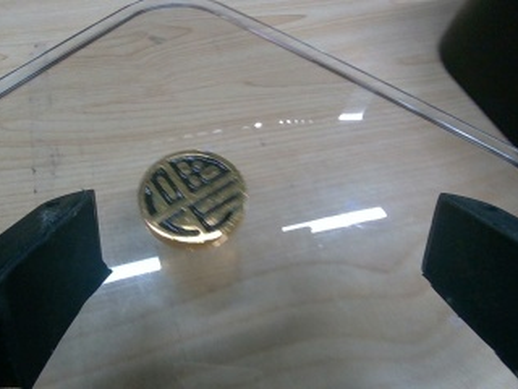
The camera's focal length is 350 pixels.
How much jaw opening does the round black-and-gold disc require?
1.2 inches
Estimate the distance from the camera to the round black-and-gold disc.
4.2 inches
